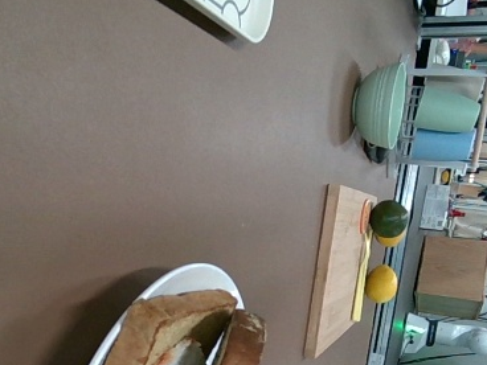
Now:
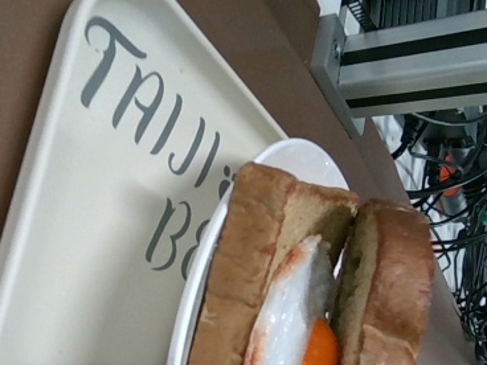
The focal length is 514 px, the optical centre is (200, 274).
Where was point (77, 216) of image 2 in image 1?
out of view
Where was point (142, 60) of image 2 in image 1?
out of view
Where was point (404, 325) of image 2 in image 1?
moved
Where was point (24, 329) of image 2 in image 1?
out of view
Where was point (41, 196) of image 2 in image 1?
out of view
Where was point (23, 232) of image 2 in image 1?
out of view
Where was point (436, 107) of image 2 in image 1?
out of view
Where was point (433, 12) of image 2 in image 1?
out of view
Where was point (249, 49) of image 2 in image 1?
out of view
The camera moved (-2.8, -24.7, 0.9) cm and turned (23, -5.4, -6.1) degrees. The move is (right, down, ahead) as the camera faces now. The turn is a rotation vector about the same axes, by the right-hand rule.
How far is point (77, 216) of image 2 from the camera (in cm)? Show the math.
Match in image 1: out of view, so can't triangulate
Depth by eye ~ 15.6 cm
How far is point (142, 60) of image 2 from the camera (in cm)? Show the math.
Match in image 1: out of view, so can't triangulate
Depth by eye ~ 17.7 cm
